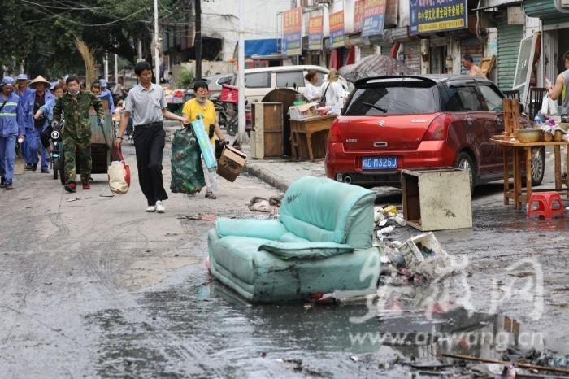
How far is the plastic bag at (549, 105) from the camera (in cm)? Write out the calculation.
Opposite edges: (547, 94), (547, 115)
Real span: about 31.8 cm
Span in the image = 115 - 94 = 21 px
Focal length: about 1040 px
Distance from the camera = focal length * real span / span in the image = 1040 * 31.8 / 21 = 1574.9 cm
